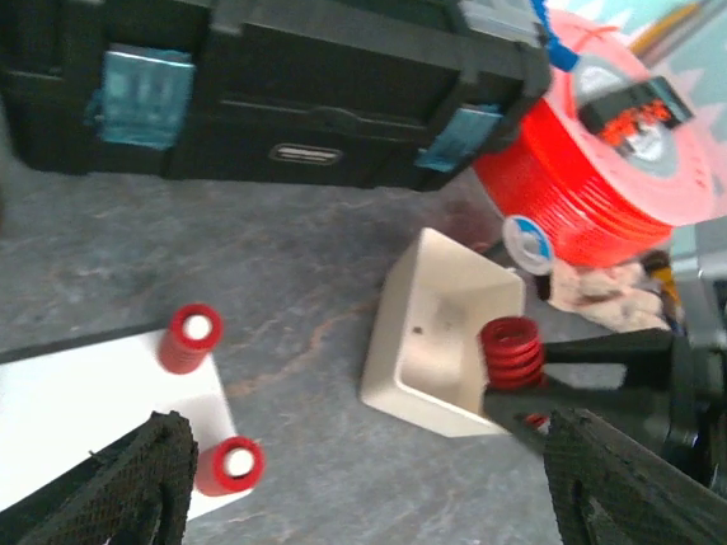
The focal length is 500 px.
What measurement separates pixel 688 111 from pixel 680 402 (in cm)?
61.5

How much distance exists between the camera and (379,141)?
415 millimetres

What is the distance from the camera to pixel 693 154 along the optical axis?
64.0 cm

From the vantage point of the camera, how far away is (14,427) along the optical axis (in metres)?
0.280

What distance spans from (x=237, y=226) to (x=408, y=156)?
16.4 cm

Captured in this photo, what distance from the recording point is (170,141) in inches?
13.51

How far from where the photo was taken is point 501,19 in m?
0.401

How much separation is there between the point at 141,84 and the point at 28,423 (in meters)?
0.202

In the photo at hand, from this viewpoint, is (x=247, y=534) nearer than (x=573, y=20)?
Yes

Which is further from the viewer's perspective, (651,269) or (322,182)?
(651,269)

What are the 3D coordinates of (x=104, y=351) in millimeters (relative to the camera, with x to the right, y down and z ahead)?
(-161, 50, 318)

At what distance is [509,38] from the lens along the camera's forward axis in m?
0.397

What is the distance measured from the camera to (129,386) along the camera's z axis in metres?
0.315

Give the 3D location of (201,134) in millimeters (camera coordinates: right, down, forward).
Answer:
(-111, -96, 358)

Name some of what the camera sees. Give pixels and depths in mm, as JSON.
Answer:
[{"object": "cream plastic tray", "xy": [436, 338], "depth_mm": 460}]

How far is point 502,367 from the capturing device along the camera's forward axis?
23.5 cm

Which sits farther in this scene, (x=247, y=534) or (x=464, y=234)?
(x=464, y=234)

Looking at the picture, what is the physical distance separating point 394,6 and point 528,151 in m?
0.252
